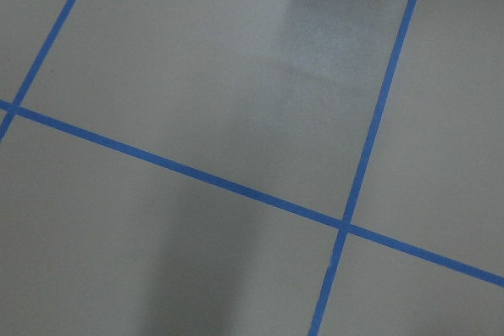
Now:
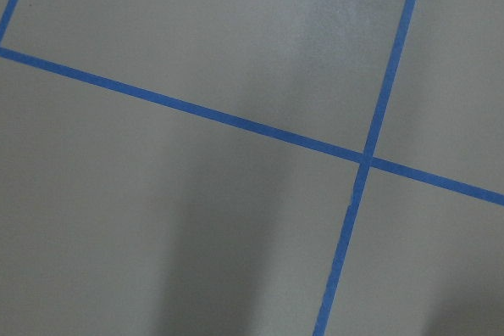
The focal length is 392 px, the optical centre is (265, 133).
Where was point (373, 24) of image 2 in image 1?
[353, 108]
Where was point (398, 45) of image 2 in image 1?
[374, 127]
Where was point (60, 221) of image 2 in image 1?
[63, 272]
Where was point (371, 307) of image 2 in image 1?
out of view
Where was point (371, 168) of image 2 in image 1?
[348, 234]
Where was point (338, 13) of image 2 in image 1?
[324, 96]
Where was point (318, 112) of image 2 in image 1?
[304, 182]
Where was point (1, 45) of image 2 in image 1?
[21, 105]
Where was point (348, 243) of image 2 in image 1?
[327, 302]
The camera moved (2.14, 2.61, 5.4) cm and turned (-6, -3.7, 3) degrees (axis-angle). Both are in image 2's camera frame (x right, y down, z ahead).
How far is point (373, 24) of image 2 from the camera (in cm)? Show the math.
Match in image 1: (353, 108)
Lens distortion: small
Without the rotation = (353, 108) rotated by (6, 3.7, -3) degrees = (379, 60)
Shift in y = 60 − 24 = 36 px
Pixels from centre = 60 − 133 = -73 px
Depth = (focal length × move down − pixels from centre × move ahead) ÷ shift = (392 × 2.61 − (-73) × 5.4) ÷ 36 = (1023.12 − (-394.2)) ÷ 36 = 1417.32 ÷ 36 = 39.4 cm
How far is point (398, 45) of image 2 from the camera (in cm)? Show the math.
Match in image 1: (374, 127)
Lens distortion: small
Without the rotation = (374, 127) rotated by (6, 3.7, -3) degrees = (401, 79)
Shift in y = 79 − 45 = 34 px
Pixels from centre = 79 − 133 = -54 px
Depth = (focal length × move down − pixels from centre × move ahead) ÷ shift = (392 × 2.61 − (-54) × 5.4) ÷ 34 = (1023.12 − (-291.6)) ÷ 34 = 1314.72 ÷ 34 = 38.7 cm
